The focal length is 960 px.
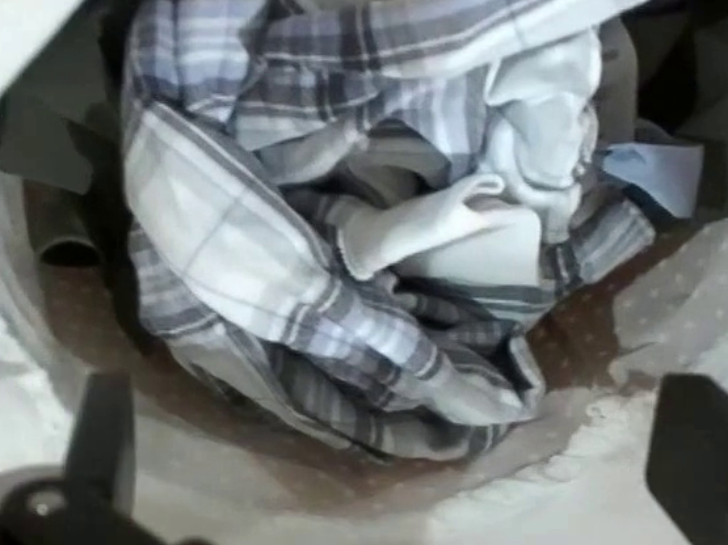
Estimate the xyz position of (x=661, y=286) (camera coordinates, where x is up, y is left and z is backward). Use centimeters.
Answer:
(-0.7, -14.2, -49.5)

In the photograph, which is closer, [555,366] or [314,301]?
[314,301]

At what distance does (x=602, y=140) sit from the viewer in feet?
1.32

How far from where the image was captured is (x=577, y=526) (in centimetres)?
41.4

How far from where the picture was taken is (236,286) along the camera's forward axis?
15.10 inches

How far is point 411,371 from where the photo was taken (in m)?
0.40

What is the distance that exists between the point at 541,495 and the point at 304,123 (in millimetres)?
193

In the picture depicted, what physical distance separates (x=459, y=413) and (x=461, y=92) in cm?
14.6

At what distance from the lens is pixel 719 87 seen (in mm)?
442

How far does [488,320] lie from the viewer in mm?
437

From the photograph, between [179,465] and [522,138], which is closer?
[522,138]

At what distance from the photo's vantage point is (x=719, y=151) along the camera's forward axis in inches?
17.45

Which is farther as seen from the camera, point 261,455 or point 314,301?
point 261,455

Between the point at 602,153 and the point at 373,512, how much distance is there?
0.19 metres

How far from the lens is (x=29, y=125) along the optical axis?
1.289 feet

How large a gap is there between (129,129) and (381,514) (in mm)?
217

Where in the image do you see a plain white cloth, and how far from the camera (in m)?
(480, 248), 0.395 m

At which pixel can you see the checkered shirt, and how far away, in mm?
(369,54), 353 mm

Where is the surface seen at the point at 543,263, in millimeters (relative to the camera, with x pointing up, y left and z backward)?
(3, -72, -411)
